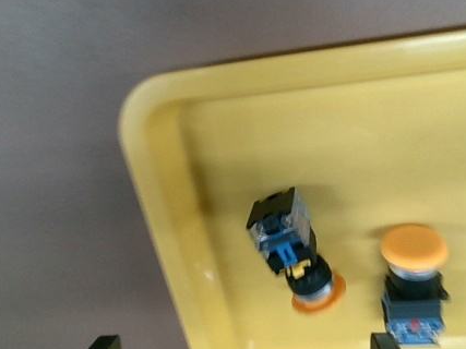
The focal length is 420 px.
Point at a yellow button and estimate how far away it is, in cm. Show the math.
Position in the image: (410, 245)
Edges: (381, 247), (446, 247)
Span in pixels = 446 - 381 = 65 px
True span ≈ 3.8 cm
Distance from the camera = focal length * true span / span in pixels = 420 * 3.8 / 65 = 24.6 cm
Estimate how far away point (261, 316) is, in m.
0.323
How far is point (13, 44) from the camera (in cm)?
24.9
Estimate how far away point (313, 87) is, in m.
0.240
